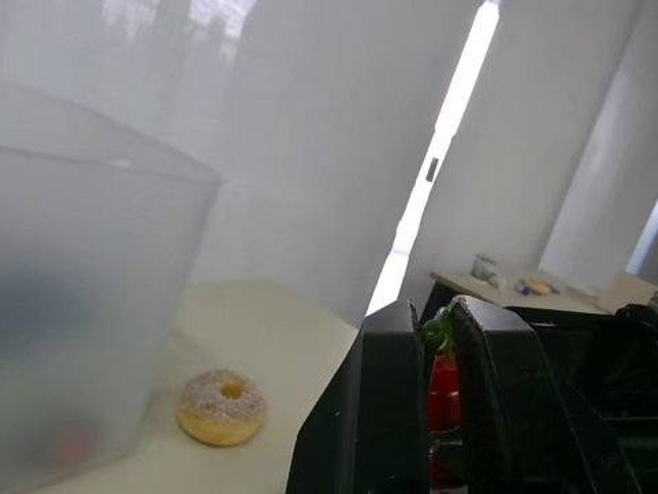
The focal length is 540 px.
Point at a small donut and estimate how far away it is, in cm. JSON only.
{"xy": [222, 405], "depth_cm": 45.6}
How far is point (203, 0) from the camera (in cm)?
77.2
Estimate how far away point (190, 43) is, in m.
0.78
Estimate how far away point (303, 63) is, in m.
0.93
